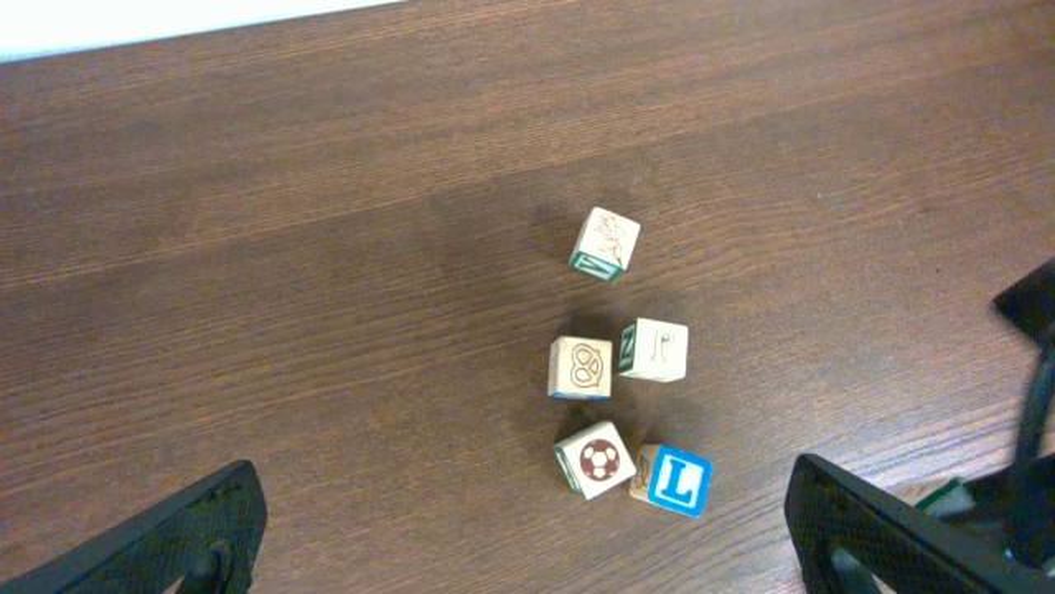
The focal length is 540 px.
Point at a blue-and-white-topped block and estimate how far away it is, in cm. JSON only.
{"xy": [671, 479], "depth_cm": 28.1}
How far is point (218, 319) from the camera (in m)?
0.30
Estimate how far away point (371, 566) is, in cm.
27.9
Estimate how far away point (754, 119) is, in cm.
39.0
